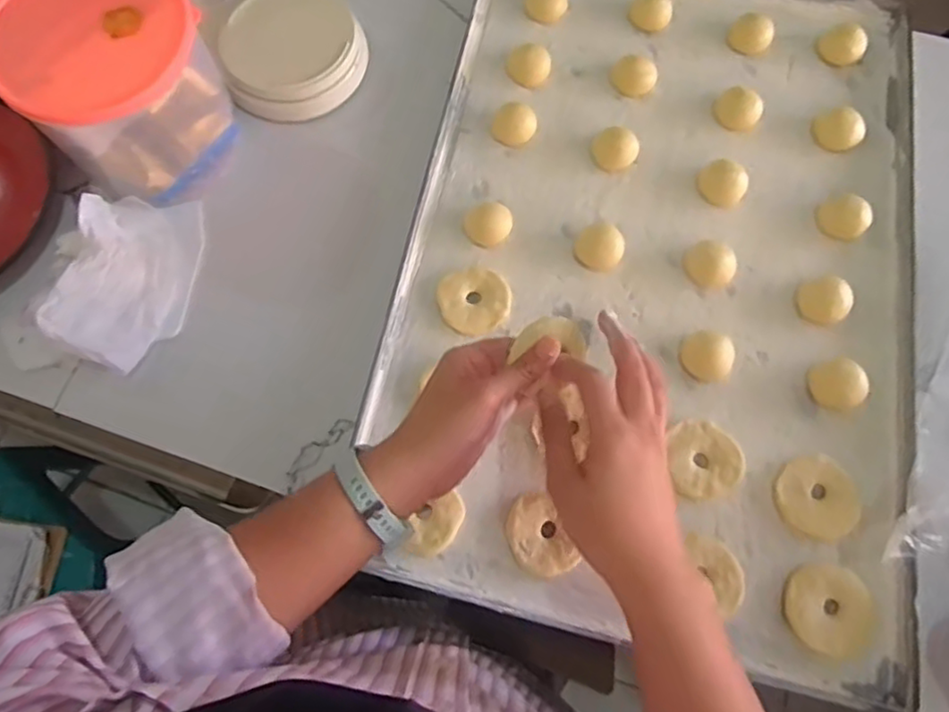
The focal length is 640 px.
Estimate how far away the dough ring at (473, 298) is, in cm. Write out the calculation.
Endpoints: (435, 301), (512, 301)
Real size ≈ 6.4 cm
Size in the image = 512 - 435 = 77 px
Depth = focal length * real size / size in the image = 640 * 6.4 / 77 = 53.2 cm
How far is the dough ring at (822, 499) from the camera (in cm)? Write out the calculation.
Endpoints: (773, 498), (859, 498)
Real size ≈ 6.5 cm
Size in the image = 859 - 773 = 86 px
Depth = focal length * real size / size in the image = 640 * 6.5 / 86 = 48.4 cm
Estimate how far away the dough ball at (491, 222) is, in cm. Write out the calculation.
Endpoints: (462, 225), (513, 225)
Real size ≈ 4.4 cm
Size in the image = 513 - 462 = 51 px
Depth = focal length * real size / size in the image = 640 * 4.4 / 51 = 55.2 cm
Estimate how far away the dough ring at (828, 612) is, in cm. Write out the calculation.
Endpoints: (828, 563), (828, 660)
Real size ≈ 6.8 cm
Size in the image = 660 - 563 = 97 px
Depth = focal length * real size / size in the image = 640 * 6.8 / 97 = 44.9 cm
